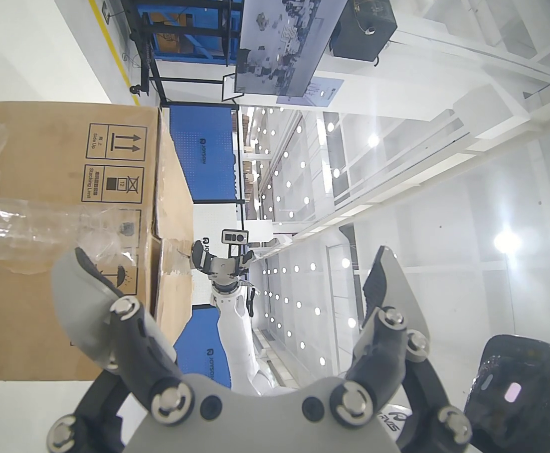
**Let me know the depth of the spot at pixel (475, 380). No need to be exact.**
Roughly 46 cm.

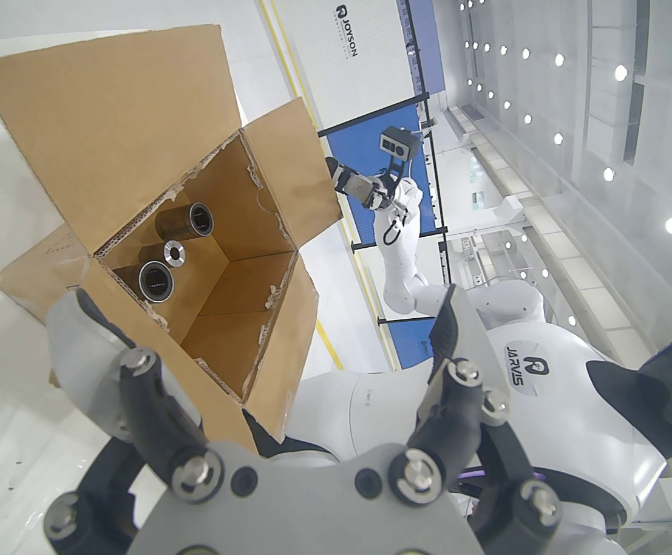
**Let me know the depth of the spot at pixel (177, 298). No need to be exact.**
Roughly 44 cm.

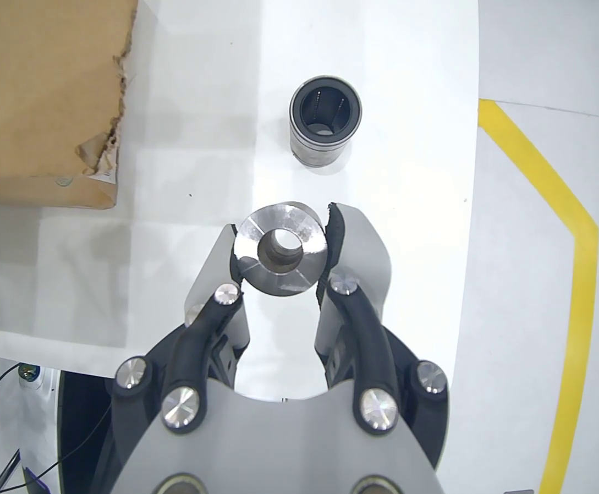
**Let me know the depth of the spot at pixel (489, 215). No need to be exact.**
Roughly 84 cm.

